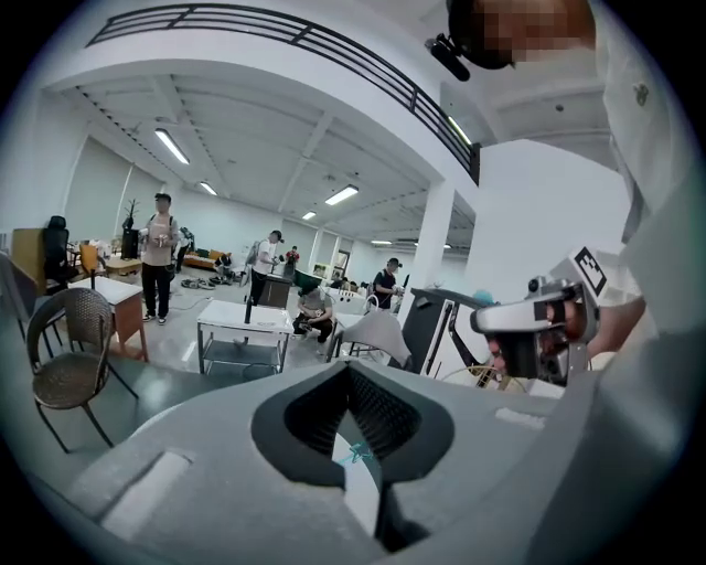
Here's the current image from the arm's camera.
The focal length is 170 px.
Taking depth into account, what's the distance between the point at (241, 312) and the point at (221, 158)? Round it.
3.5 m
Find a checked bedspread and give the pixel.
Checked bedspread not visible
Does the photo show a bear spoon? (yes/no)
No
